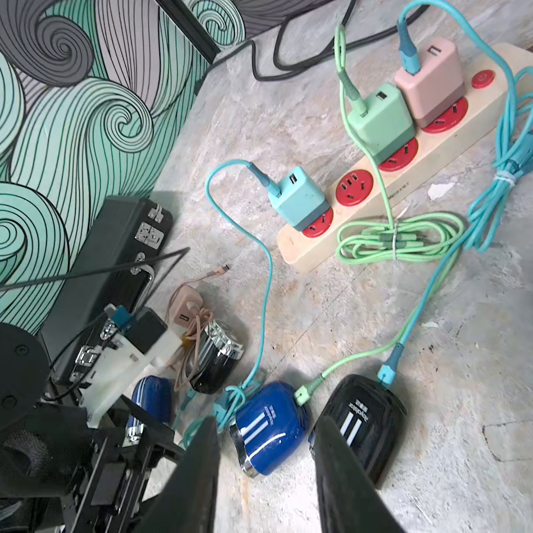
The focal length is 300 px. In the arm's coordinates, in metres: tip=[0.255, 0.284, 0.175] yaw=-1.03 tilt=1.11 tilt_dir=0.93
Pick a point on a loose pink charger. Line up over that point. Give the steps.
Loose pink charger: at (183, 313)
Spot straight below the gripper: (402, 441)
Error right in the picture ≈ -0.236 m
Error up in the picture ≈ 0.133 m
Picture right, in the arm's axes = (cos(yaw), sin(yaw)) = (cos(-1.03), sin(-1.03)) = (0.515, -0.857)
Picture up, in the arm's axes = (-sin(yaw), cos(yaw)) = (0.857, 0.515)
Move = error right · picture right + error up · picture up = -0.236 · (0.515, -0.857) + 0.133 · (0.857, 0.515) = (-0.008, 0.271) m
New position = tip + move = (0.255, 0.284) + (-0.008, 0.271) = (0.247, 0.555) m
Distance to move = √((-0.008)² + 0.271²) = 0.271 m
Lined up to begin with (within 0.02 m)? 0.271 ≥ 0.02, so no
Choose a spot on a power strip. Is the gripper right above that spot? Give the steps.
Power strip: at (484, 111)
Spot straight below the gripper: (402, 441)
Error right in the picture ≈ 0.113 m
Error up in the picture ≈ 0.215 m
Picture right, in the arm's axes = (cos(yaw), sin(yaw)) = (cos(-1.03), sin(-1.03)) = (0.515, -0.857)
Picture up, in the arm's axes = (-sin(yaw), cos(yaw)) = (0.857, 0.515)
Move = error right · picture right + error up · picture up = 0.113 · (0.515, -0.857) + 0.215 · (0.857, 0.515) = (0.242, 0.014) m
New position = tip + move = (0.255, 0.284) + (0.242, 0.014) = (0.497, 0.298) m
Distance to move = √(0.242² + 0.014²) = 0.242 m
Lined up (within 0.02 m)? 0.242 ≥ 0.02, so no
